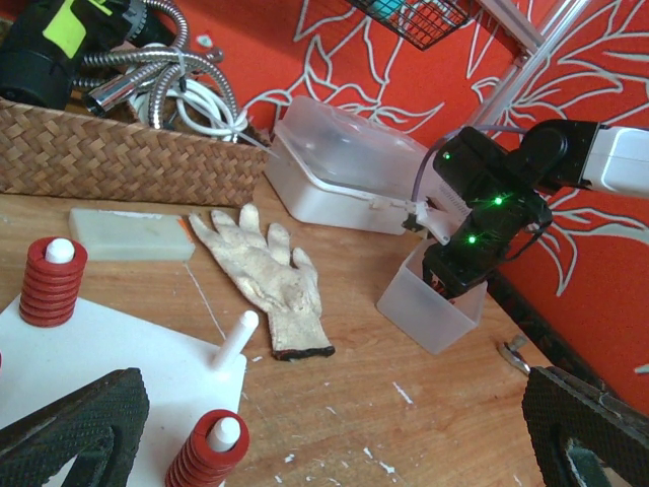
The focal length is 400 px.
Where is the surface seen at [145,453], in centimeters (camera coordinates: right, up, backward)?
(-10.7, -11.7, -22.4)

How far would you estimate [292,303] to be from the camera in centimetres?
39.3

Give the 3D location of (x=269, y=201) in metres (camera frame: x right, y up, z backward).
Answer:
(-0.088, 0.067, -0.562)

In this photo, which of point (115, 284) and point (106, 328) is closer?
point (106, 328)

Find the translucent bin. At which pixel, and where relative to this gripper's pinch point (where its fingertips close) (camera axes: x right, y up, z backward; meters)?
(426, 304), offset (0.108, -0.031, -0.359)

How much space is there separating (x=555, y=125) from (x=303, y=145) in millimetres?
301

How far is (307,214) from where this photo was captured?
55.1cm

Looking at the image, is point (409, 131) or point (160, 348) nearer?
point (160, 348)

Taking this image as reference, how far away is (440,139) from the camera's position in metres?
0.492

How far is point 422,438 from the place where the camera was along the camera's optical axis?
0.366m

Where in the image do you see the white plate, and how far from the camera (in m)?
(122, 350), 0.264 m

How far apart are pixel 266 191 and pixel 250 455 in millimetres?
384

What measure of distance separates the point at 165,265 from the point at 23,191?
5.06 inches

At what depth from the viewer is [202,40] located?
1.691ft

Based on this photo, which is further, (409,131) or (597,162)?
(409,131)

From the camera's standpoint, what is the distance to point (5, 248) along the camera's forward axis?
0.960ft

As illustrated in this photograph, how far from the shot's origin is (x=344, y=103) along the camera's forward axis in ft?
2.258

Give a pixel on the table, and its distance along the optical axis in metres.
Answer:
[406,426], 0.367 metres

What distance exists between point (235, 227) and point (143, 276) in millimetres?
130

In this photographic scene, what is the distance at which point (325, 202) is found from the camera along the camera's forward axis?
0.543 metres
